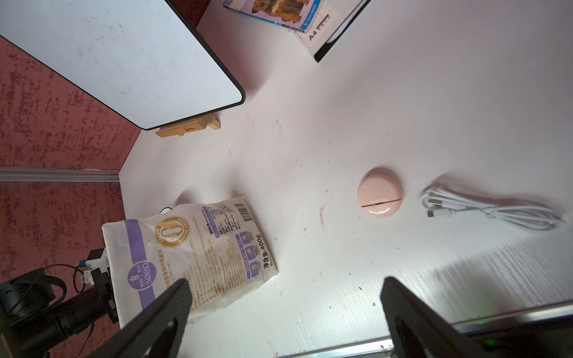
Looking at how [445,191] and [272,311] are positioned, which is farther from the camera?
[272,311]

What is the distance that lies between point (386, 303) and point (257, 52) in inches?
16.53

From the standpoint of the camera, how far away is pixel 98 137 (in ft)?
2.34

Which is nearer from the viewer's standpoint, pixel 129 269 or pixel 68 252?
pixel 129 269

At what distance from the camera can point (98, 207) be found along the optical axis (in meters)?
0.79

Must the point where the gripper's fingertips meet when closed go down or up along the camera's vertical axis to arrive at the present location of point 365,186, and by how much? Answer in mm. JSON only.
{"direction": "up", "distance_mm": 38}

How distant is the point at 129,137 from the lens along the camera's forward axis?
0.76m

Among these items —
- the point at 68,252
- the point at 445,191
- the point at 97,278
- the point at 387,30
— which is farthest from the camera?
the point at 68,252

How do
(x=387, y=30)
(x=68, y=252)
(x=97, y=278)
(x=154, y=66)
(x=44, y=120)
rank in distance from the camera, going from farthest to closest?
(x=68, y=252), (x=44, y=120), (x=97, y=278), (x=154, y=66), (x=387, y=30)

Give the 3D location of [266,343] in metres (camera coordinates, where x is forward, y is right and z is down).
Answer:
(0.356, -0.028, 0.277)

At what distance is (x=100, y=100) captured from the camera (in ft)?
1.58

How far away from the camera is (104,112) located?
644 mm

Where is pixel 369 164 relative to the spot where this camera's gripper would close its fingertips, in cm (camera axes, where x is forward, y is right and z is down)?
(17.3, 11.4, -6.5)

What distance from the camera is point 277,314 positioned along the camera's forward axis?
1.134 feet

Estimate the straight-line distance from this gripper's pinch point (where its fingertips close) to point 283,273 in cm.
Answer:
26.8

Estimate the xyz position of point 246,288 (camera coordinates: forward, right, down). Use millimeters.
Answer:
(299, -54, 157)

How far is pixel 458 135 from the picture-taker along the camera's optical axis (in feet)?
0.71

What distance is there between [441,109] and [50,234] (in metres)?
1.08

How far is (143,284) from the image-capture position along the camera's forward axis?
0.771 feet

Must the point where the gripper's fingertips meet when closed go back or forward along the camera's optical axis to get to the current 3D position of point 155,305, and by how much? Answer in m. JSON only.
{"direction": "back", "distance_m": 0.020}

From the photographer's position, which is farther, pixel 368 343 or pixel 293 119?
pixel 293 119

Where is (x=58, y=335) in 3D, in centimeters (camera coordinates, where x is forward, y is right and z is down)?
(34.0, -38.0, 25.2)

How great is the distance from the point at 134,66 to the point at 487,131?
50.0cm

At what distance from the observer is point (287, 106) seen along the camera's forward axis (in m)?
0.35

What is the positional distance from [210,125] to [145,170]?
0.39 m

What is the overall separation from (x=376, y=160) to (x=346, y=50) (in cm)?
15.5

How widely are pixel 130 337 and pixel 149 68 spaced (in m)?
0.39
